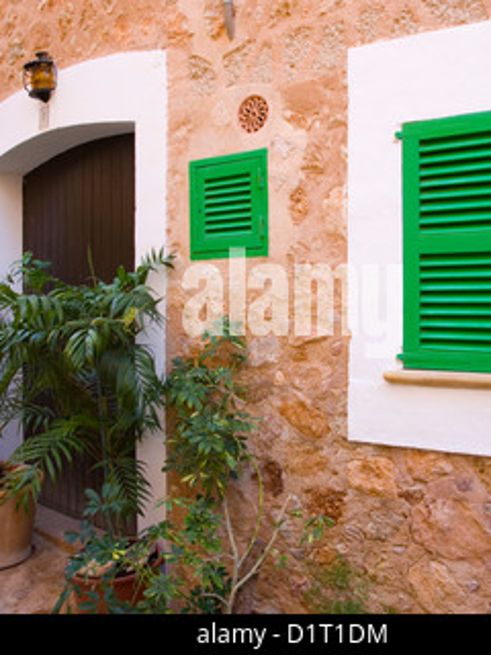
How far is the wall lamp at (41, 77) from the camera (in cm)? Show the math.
Edge pixels: (42, 51), (42, 102)
Actual size: about 31.5 cm
Apparent size = 102 - 51 = 51 px
Focal length: about 560 px
Distance = focal length * actual size / apparent size = 560 * 31.5 / 51 = 345.9 cm
